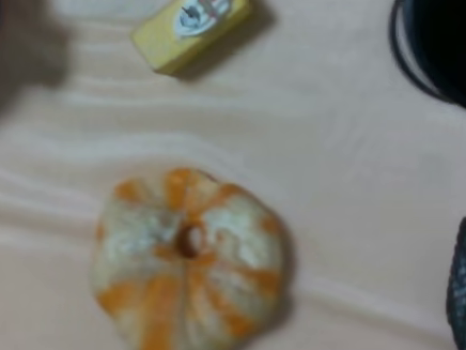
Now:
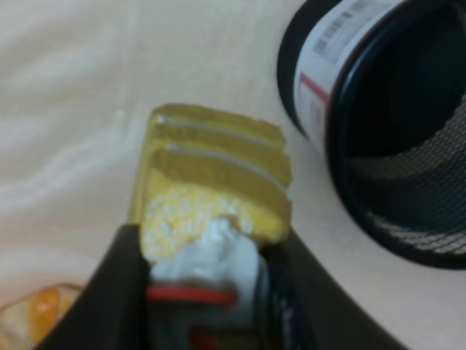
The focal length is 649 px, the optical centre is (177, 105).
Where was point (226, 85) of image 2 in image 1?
[345, 22]
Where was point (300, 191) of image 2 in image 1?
[399, 121]
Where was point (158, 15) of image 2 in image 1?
out of view
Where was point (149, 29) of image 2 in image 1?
out of view
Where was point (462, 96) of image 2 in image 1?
out of view
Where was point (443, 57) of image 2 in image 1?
out of view
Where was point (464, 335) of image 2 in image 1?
out of view
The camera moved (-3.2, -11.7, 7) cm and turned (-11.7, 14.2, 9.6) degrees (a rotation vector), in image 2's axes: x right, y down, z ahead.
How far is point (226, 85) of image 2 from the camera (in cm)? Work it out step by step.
In image 1: (345, 22)
Lens distortion: small
Without the rotation = (345, 22) rotated by (11.7, -14.2, -9.6) degrees = (157, -128)
Shift in y = -128 − 85 = -213 px
Pixels from centre = -128 − 105 = -233 px
Depth = (focal length × move down − pixels from centre × move ahead) ÷ shift = (649 × (-11.7) − (-233) × 7) ÷ (-213) = (-7593.3 − (-1631)) ÷ (-213) = -5962.3 ÷ (-213) = 28.0 cm
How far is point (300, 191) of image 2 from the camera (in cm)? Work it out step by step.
In image 1: (399, 121)
Lens distortion: small
Without the rotation = (399, 121) rotated by (11.7, -14.2, -9.6) degrees = (222, -33)
Shift in y = -33 − 191 = -224 px
Pixels from centre = -33 − 105 = -138 px
Depth = (focal length × move down − pixels from centre × move ahead) ÷ shift = (649 × (-11.7) − (-138) × 7) ÷ (-224) = (-7593.3 − (-966)) ÷ (-224) = -6627.3 ÷ (-224) = 29.6 cm
